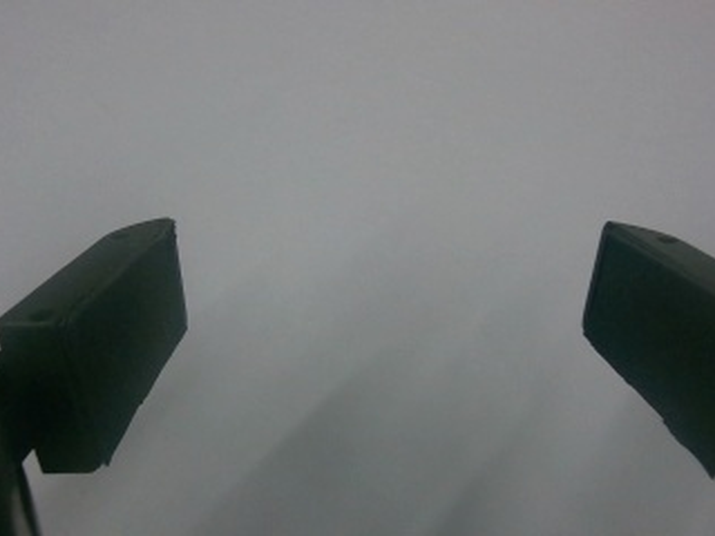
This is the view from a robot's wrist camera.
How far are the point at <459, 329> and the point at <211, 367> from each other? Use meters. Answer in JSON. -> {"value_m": 0.072}
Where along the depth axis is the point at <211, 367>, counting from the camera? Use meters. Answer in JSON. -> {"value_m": 0.137}
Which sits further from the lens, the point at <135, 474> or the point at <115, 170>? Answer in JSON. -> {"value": "point at <115, 170>"}
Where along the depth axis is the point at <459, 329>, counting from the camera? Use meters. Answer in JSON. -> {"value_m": 0.141}
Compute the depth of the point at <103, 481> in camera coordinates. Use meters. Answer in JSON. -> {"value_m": 0.118}
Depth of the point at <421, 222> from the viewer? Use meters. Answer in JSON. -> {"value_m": 0.169}
